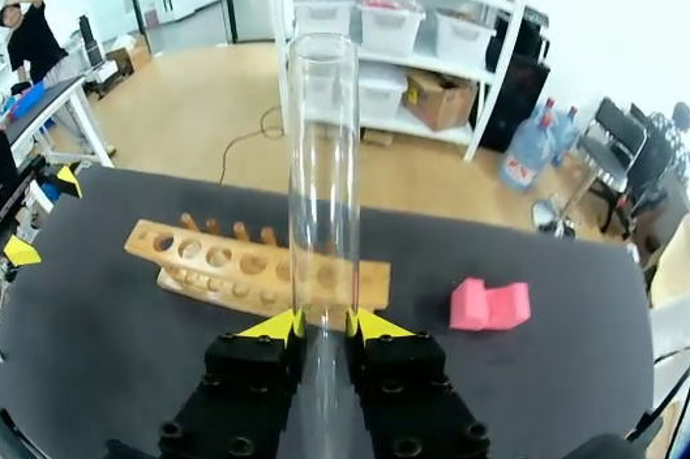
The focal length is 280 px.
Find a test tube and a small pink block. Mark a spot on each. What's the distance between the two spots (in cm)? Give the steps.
Test tube: at (322, 58), depth: about 9.1 cm
Small pink block: at (479, 308), depth: about 23.3 cm
Difference in the image plane: about 21.3 cm
Depth difference = 23.3 - 9.1 = 14.2 cm
Straight-line distance = sqrt(difference in the image plane^2 + depth difference^2) = sqrt(21.3^2 + 14.2^2) = 25.6 cm
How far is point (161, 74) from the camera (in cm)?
245.6
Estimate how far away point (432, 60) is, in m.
1.136
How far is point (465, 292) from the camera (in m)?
0.246
